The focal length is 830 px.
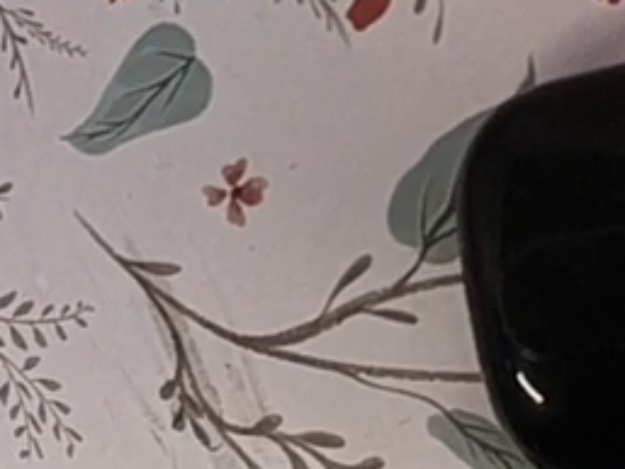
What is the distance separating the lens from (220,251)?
14.0 cm

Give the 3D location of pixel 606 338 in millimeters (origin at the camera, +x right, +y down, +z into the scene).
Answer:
(33, 12, 90)

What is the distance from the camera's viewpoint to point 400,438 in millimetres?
127

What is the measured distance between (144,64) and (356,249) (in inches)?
2.06

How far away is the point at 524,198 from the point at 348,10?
0.160 feet

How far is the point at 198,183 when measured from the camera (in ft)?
0.46

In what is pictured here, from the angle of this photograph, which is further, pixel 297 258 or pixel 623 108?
pixel 297 258

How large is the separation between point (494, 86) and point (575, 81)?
0.02m

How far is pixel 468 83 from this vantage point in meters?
0.12

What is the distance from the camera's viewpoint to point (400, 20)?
4.91 inches

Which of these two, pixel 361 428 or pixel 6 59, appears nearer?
pixel 361 428

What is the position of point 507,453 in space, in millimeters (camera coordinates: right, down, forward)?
(29, 33, 120)

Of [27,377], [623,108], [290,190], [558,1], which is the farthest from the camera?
[27,377]

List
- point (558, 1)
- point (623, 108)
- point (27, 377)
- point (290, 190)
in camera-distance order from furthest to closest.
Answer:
point (27, 377)
point (290, 190)
point (558, 1)
point (623, 108)

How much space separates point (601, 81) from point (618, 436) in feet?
0.14

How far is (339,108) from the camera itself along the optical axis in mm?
130

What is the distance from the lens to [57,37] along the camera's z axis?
0.16 meters

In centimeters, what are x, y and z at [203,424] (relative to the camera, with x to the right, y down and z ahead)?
(-1.9, 3.3, 14.3)

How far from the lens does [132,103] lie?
147 millimetres

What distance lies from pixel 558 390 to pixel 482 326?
1.2 cm

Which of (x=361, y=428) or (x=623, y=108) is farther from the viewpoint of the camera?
(x=361, y=428)

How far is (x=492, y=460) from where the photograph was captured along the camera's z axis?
12.1 cm
